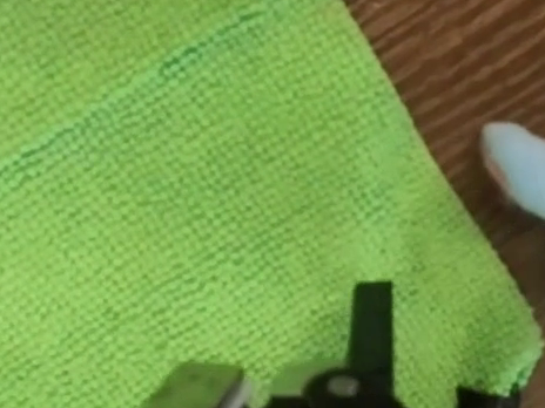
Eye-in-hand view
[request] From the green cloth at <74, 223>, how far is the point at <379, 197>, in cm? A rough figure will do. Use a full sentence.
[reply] Measured point to point, the green cloth at <74, 223> and the point at <379, 197> are 6 cm apart.
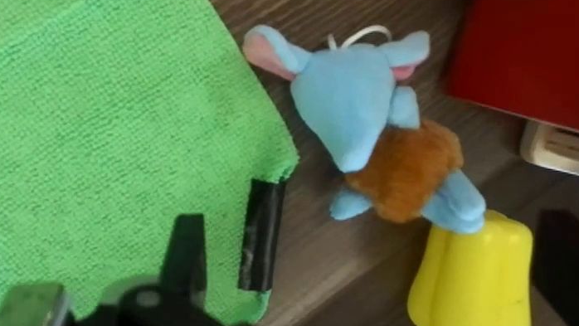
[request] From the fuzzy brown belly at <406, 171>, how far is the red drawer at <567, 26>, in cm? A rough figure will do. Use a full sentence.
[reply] Measured point to point, the fuzzy brown belly at <406, 171> and the red drawer at <567, 26> are 7 cm apart.
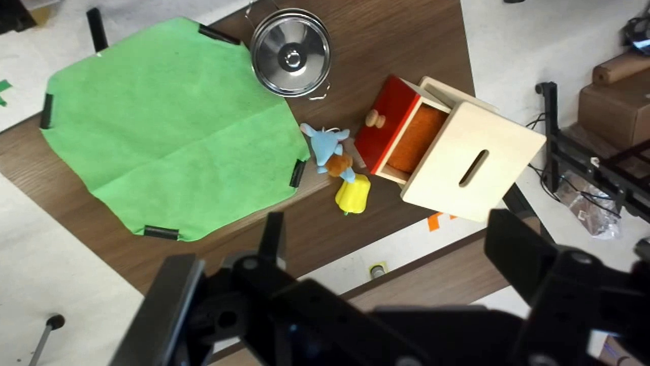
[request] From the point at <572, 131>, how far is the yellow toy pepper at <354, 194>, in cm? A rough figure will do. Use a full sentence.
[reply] Measured point to point, the point at <572, 131> and the yellow toy pepper at <354, 194> are 136 cm apart.
